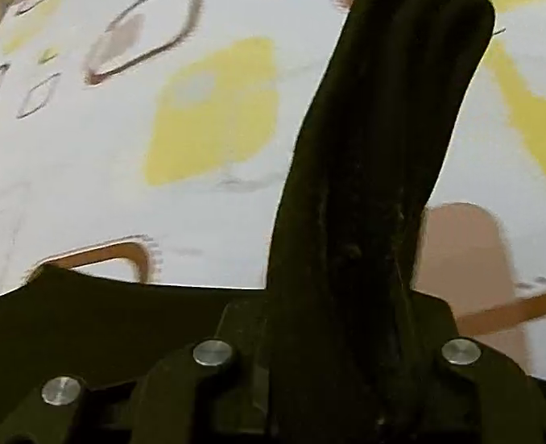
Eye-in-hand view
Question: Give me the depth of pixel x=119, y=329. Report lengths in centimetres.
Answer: 43.5 centimetres.

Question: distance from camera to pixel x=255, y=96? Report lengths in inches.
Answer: 20.9 inches from the camera.

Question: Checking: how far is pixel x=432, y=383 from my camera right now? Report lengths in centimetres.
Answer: Pixel x=432, y=383 sits about 7.6 centimetres away.

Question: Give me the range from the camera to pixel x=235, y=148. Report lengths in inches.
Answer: The camera is 19.8 inches from pixel x=235, y=148.

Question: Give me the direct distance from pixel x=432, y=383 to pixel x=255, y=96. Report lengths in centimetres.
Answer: roughly 48.6 centimetres

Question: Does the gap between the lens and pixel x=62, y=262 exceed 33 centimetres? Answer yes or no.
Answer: Yes

